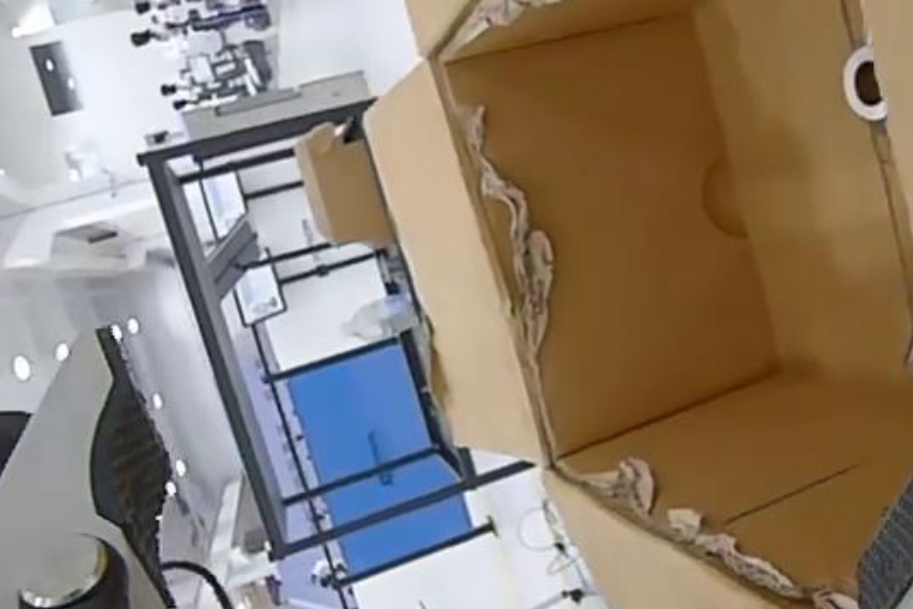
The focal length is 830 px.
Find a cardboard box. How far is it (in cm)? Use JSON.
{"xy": [347, 206], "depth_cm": 161.3}
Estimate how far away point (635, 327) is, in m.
0.466
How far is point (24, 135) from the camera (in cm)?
579.1
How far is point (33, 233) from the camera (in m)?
5.870
